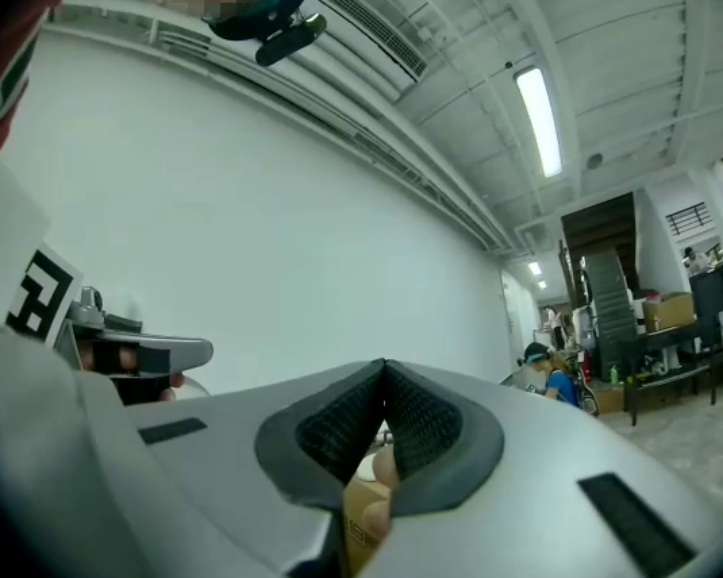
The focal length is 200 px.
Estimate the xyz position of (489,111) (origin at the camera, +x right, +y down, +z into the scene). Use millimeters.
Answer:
(975, -1381, 1037)

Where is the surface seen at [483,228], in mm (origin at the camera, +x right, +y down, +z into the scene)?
(1513, -732, 2190)

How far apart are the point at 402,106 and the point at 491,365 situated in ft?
9.540

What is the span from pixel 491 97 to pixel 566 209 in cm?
172.4

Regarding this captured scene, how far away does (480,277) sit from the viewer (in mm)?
2504

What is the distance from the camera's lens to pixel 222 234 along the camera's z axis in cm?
83.2

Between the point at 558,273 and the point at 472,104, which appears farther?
the point at 558,273

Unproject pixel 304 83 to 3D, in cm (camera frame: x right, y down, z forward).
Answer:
(-39.0, -120.5, 85.5)

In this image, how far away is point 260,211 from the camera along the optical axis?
37.64 inches

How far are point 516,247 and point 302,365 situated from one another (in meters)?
3.216

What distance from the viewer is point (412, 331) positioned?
1.459 m

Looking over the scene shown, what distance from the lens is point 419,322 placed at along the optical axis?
152.9 centimetres

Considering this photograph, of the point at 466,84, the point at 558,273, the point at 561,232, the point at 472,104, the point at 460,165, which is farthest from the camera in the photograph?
the point at 558,273

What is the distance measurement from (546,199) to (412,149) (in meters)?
1.812

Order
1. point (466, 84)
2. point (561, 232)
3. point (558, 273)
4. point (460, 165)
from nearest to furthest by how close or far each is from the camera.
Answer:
1. point (466, 84)
2. point (460, 165)
3. point (561, 232)
4. point (558, 273)

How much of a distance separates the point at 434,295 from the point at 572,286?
2464 millimetres

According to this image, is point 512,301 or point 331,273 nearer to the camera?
point 331,273

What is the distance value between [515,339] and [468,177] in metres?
2.681

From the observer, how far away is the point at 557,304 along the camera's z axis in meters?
3.007

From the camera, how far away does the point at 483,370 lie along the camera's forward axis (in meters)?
2.021

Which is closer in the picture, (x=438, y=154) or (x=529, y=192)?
(x=438, y=154)

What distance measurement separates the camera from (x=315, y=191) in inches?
46.63

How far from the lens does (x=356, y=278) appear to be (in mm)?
1251
